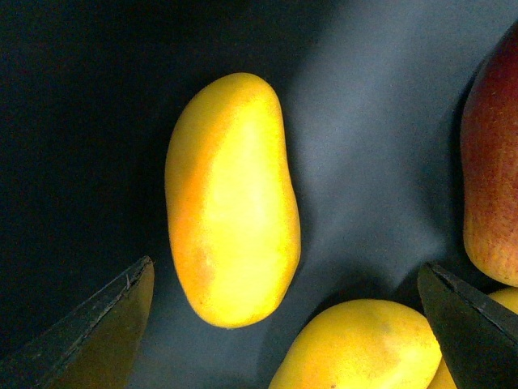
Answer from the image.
Q1. how long is the mango at <232, 198>
A. 114mm B. 53mm
A1. A

Q2. Quick check: width of the mango at <232, 198>?
A. 60mm B. 84mm
A2. A

Q3. At what distance from the camera does the mango at <232, 198> appear?
A. 340mm B. 215mm C. 136mm
A3. C

